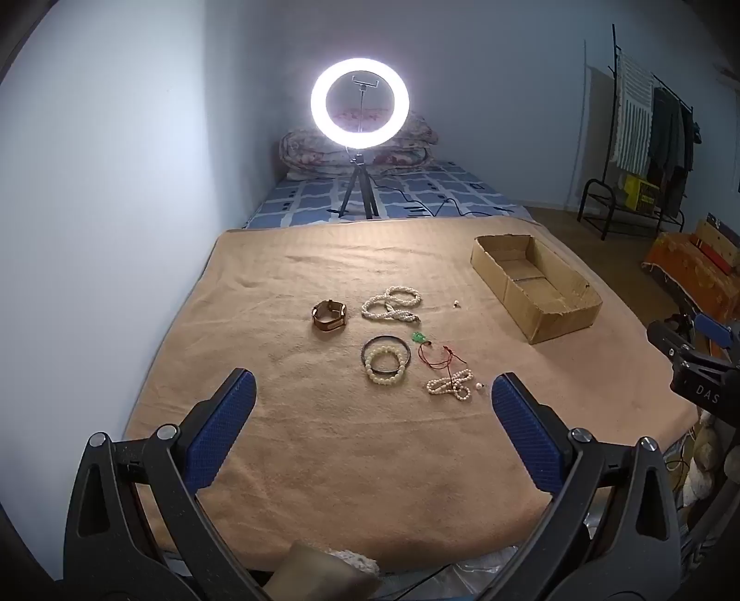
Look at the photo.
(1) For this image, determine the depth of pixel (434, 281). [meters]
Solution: approximately 0.551 m
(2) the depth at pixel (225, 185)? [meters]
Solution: approximately 0.717 m
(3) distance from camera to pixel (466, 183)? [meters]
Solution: approximately 1.236 m
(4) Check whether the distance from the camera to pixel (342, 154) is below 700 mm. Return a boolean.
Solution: false
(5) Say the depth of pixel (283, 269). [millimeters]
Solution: approximately 591 mm
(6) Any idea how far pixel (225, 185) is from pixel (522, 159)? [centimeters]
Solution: approximately 196.3 cm
